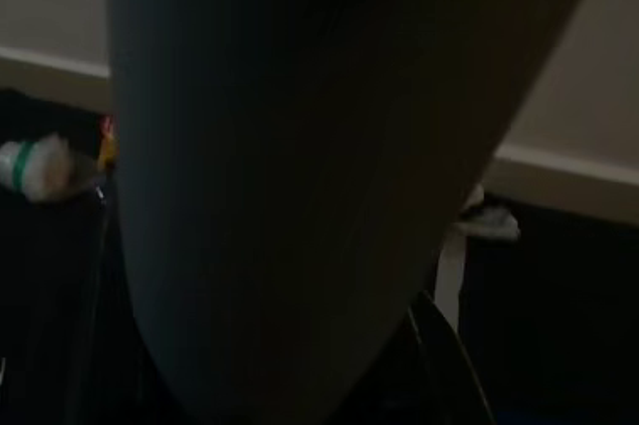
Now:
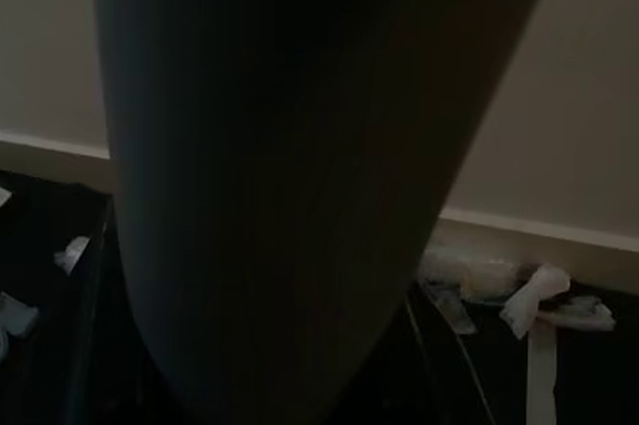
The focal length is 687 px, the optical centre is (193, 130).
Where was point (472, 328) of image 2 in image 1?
hidden
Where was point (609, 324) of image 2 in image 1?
[514, 233]
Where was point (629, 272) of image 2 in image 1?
[538, 186]
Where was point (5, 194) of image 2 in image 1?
out of view
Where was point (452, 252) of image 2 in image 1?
hidden
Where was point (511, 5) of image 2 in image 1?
on the gripper
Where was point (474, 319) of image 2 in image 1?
hidden
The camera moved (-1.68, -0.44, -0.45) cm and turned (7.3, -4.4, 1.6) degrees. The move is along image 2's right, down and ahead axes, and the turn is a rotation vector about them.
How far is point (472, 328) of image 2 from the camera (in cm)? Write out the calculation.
Match in image 1: hidden, so can't triangulate
Depth ~ 71.4 cm
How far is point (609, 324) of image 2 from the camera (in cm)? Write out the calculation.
Match in image 1: (514, 233)
Lens distortion: small
Without the rotation = (514, 233) rotated by (-7.3, 4.4, -1.6) degrees = (595, 321)
Disparity in x = 595 - 609 = -14 px
Pixels from centre = 595 - 193 = 402 px
Depth = (focal length * move right - pixels from centre * move ahead) / disparity = (687 * (-1.68) - 402 * (-0.45)) / (-14) = (-1154.16 - (-180.9)) / (-14) = -973.26 / (-14) = 69.5 cm
